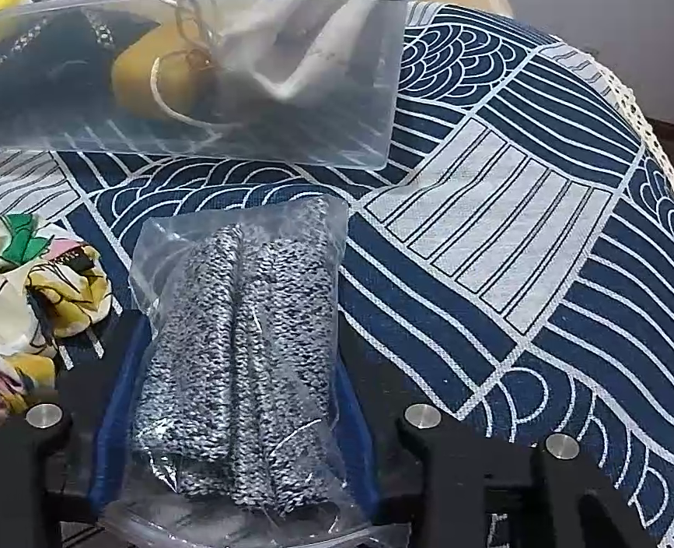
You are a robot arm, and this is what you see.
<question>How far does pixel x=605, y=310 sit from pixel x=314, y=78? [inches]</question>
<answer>4.9 in.</answer>
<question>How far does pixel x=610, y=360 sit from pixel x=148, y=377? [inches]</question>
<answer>4.9 in.</answer>
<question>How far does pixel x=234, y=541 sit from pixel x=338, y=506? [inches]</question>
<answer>0.8 in.</answer>
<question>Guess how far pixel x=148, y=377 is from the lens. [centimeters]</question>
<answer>9.3 cm.</answer>
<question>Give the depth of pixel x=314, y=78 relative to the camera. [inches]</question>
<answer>6.1 in.</answer>
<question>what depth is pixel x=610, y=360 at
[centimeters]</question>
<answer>12.6 cm.</answer>
